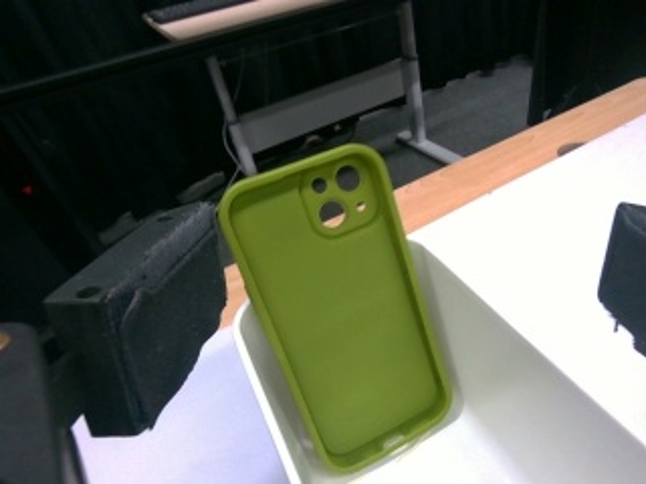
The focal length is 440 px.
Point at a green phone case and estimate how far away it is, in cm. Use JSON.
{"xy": [326, 269], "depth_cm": 20.6}
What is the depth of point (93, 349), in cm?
6.4
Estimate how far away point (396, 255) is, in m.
0.216
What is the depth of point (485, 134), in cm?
192.9
